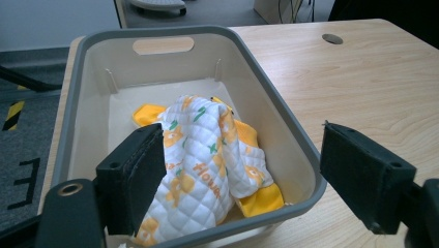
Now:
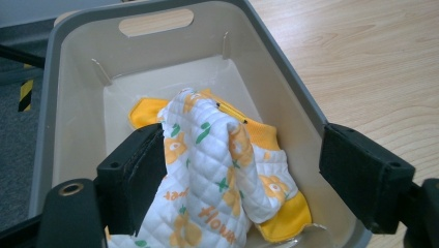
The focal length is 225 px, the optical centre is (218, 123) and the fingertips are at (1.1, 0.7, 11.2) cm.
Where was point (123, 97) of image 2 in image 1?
[128, 103]
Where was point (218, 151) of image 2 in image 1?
[211, 123]
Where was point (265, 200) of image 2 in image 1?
[245, 176]
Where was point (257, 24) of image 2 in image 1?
[246, 53]
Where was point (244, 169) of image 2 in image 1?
[230, 146]
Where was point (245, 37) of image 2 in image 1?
[235, 62]
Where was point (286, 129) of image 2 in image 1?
[265, 133]
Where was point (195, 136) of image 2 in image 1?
[192, 118]
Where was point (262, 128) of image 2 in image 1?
[245, 127]
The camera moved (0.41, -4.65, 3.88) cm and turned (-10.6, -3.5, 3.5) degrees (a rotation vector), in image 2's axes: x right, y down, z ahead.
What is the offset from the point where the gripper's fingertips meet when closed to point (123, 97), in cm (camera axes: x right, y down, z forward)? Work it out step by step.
In image 1: (128, 103)
Lens distortion: small
Without the rotation = (128, 103) rotated by (10.6, 3.5, -3.5) degrees = (139, 66)
Disparity in y = 66 − 97 = -31 px
Pixels from centre = 66 − 123 = -57 px
Depth = (focal length × move down − pixels from centre × move ahead) ÷ disparity = (225 × (-4.65) − (-57) × 3.88) ÷ (-31) = (-1046.25 − (-221.16)) ÷ (-31) = -825.09 ÷ (-31) = 26.6 cm
Right of the camera = (x − centre x) × depth ÷ focal length = (123 − 218) × 26.6 ÷ 225 = -11.2 cm
Down from the camera = (y − centre y) × depth ÷ focal length = (97 − 123) × 26.6 ÷ 225 = -3.1 cm
From the fingertips = (right, down, depth) − fingertips = (-11.2, -3.1, 26.6) − (1.1, 0.7, 11.2) = (-12.3, -3.8, 15.4) cm
Between the fingers? no
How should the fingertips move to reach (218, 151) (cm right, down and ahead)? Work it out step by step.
In image 1: (211, 123)
Lens distortion: small
Without the rotation = (211, 123) rotated by (10.6, 3.5, -3.5) degrees = (224, 81)
Disparity in y = 81 − 151 = -70 px
Pixels from centre = 81 − 123 = -42 px
Depth = (focal length × move down − pixels from centre × move ahead) ÷ disparity = (225 × (-4.65) − (-42) × 3.88) ÷ (-70) = (-1046.25 − (-162.96)) ÷ (-70) = -883.29 ÷ (-70) = 12.6 cm
Right of the camera = (x − centre x) × depth ÷ focal length = (218 − 218) × 12.6 ÷ 225 = 0.0 cm
Down from the camera = (y − centre y) × depth ÷ focal length = (151 − 123) × 12.6 ÷ 225 = 1.6 cm
From the fingertips = (right, down, depth) − fingertips = (0.0, 1.6, 12.6) − (1.1, 0.7, 11.2) = (-1.1, 0.9, 1.4) cm
Between the fingers? maybe
